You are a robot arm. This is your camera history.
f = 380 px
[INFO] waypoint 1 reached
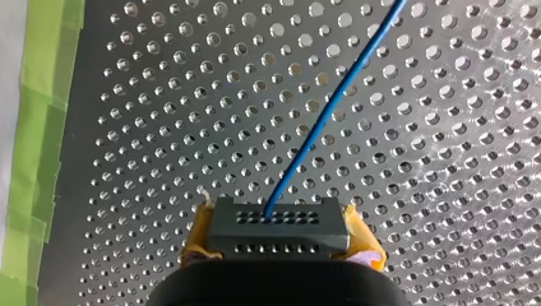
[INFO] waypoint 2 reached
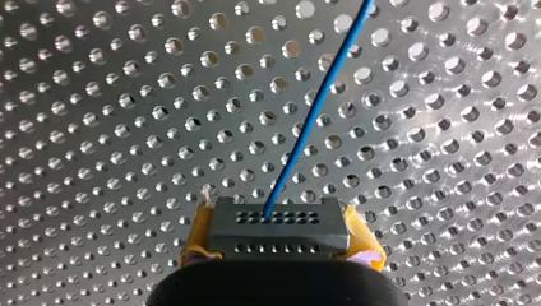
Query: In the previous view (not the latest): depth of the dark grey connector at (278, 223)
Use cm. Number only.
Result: 13
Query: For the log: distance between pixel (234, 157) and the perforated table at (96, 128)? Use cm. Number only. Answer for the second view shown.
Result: 9
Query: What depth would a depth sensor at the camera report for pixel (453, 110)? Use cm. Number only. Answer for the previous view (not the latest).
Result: 27
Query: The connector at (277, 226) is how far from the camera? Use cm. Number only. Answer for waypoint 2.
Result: 12
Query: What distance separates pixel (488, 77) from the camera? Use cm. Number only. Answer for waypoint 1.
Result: 25
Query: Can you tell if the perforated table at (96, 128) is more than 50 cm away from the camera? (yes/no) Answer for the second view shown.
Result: No.
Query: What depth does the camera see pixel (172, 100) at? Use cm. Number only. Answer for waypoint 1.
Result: 29
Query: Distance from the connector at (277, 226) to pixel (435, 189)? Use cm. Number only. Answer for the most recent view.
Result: 14
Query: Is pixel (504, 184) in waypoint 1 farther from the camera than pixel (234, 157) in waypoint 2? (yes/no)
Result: Yes.
